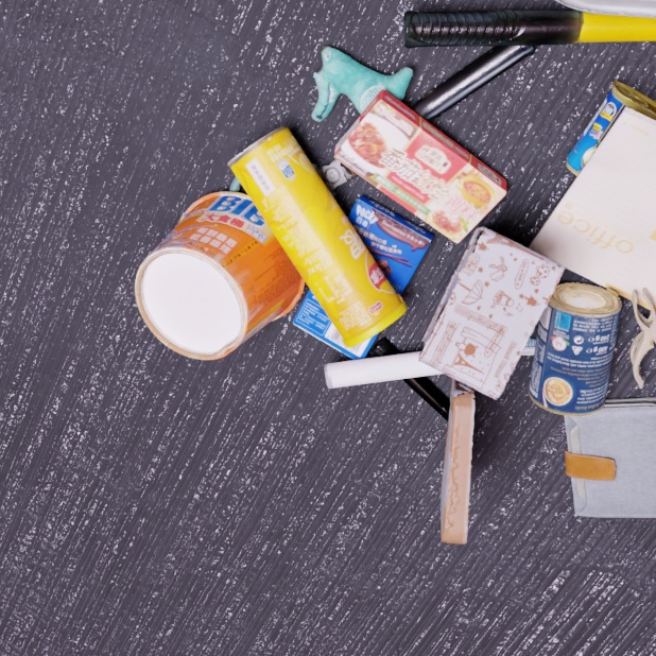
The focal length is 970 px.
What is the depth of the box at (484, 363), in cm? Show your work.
Edge pixels: (546, 257), (442, 541)
Real size across the line of sight ~ 27.5 cm
Size in the image = sqrt((546 - 442)**2 + (541 - 257)**2) = 302 px
Distance from the camera = focal length * real size / size in the image = 970 * 27.5 / 302 = 88.3 cm
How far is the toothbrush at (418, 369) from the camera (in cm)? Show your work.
Edge pixels: (324, 376), (535, 349)
Real size across the line of sight ~ 21.6 cm
Size in the image = sqrt((535 - 324)**2 + (376 - 349)**2) = 213 px
Distance from the camera = focal length * real size / size in the image = 970 * 21.6 / 213 = 98.4 cm
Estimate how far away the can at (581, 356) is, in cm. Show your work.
Edge pixels: (583, 282), (560, 414)
Real size across the line of sight ~ 12.9 cm
Size in the image = sqrt((583 - 560)**2 + (414 - 282)**2) = 134 px
Distance from the camera = focal length * real size / size in the image = 970 * 12.9 / 134 = 93.4 cm
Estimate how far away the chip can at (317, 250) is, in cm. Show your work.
Edge pixels: (256, 141), (380, 332)
Real size across the line of sight ~ 21.9 cm
Size in the image = sqrt((380 - 256)**2 + (332 - 141)**2) = 228 px
Distance from the camera = focal length * real size / size in the image = 970 * 21.9 / 228 = 93.2 cm
